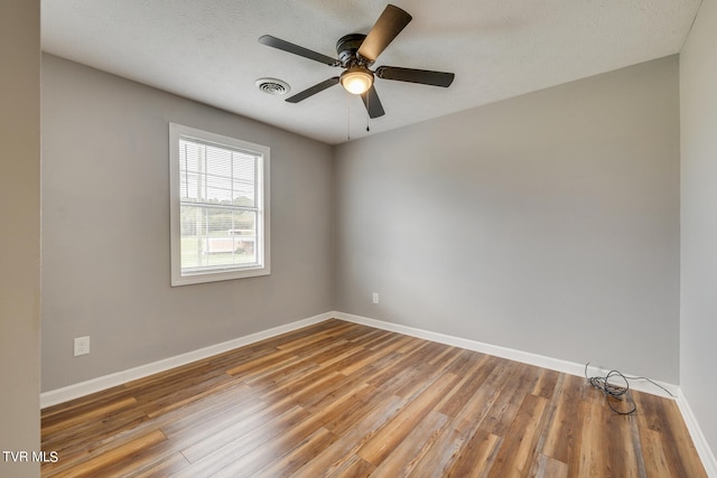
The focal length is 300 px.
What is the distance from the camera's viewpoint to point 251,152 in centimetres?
343

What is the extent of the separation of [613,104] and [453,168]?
1.38 m

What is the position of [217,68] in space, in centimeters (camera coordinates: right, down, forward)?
(-111, -134, 237)

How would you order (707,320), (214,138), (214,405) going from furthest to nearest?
(214,138) > (214,405) > (707,320)

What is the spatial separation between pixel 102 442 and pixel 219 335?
1374 millimetres

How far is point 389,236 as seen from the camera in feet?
12.6

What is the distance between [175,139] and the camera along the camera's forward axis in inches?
110

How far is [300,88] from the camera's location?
8.95 ft

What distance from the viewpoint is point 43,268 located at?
86.2 inches

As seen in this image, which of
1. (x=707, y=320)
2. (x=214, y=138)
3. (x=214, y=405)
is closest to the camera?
(x=707, y=320)

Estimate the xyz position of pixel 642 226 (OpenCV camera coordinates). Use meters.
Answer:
(2.19, -0.10, 2.32)

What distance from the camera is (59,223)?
7.25 feet

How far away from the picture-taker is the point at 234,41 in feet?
6.73

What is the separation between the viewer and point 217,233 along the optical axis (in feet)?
10.5

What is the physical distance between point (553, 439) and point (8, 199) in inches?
106

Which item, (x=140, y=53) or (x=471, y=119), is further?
(x=471, y=119)

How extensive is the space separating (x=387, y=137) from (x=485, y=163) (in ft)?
4.36

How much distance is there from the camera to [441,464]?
1615mm

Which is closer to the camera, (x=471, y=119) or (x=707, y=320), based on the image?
(x=707, y=320)

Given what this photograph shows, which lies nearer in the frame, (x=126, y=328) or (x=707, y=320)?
(x=707, y=320)

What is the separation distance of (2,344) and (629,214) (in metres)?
3.51

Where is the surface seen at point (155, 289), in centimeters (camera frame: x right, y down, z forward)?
(-182, 45, 269)

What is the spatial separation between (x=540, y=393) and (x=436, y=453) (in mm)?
1161
